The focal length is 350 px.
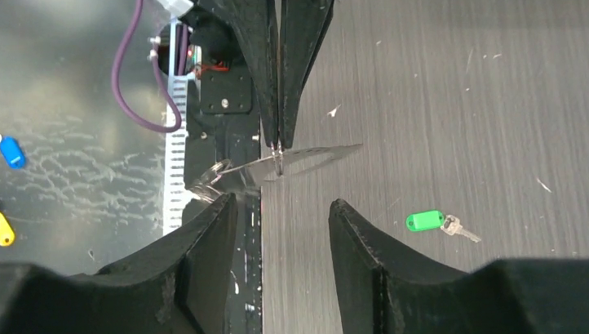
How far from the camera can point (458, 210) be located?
0.464m

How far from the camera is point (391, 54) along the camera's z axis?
0.493 m

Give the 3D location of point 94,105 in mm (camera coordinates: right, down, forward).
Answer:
(-279, -85, 482)

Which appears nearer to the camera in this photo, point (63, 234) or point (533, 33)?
point (63, 234)

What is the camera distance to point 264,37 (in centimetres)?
13.9

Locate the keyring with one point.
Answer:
(277, 155)

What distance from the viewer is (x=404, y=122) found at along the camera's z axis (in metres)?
0.480

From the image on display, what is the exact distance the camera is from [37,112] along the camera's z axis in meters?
0.481

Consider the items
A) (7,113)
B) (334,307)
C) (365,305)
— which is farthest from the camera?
(7,113)

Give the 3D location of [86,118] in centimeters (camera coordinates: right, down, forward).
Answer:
(-28.7, -6.8, 47.9)

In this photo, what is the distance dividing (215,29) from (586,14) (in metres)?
0.521

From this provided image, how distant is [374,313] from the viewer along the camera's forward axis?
7.0 centimetres

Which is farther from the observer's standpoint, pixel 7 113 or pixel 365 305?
pixel 7 113

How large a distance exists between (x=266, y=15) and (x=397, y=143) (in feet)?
1.231

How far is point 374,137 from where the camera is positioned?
477 millimetres

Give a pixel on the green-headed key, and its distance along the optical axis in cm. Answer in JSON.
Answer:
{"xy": [427, 220], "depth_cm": 45.9}

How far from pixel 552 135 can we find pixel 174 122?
1.682 ft

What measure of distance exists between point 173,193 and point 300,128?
190 millimetres

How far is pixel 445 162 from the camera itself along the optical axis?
0.472 metres
